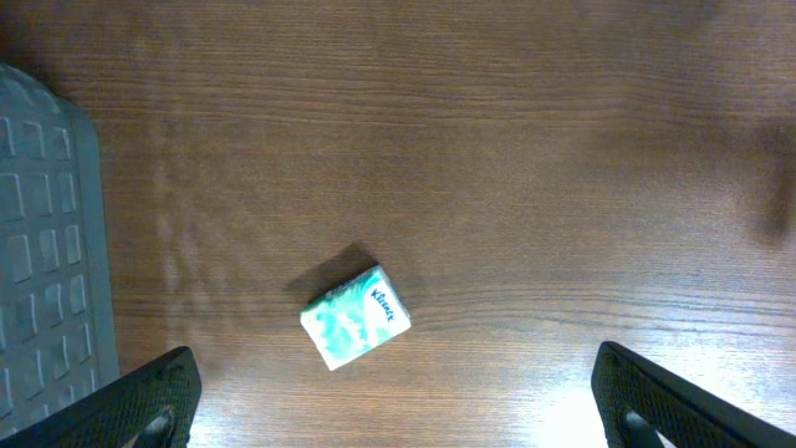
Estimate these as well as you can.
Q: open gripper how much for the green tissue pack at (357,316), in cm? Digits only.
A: 7
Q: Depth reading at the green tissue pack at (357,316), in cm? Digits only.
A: 31
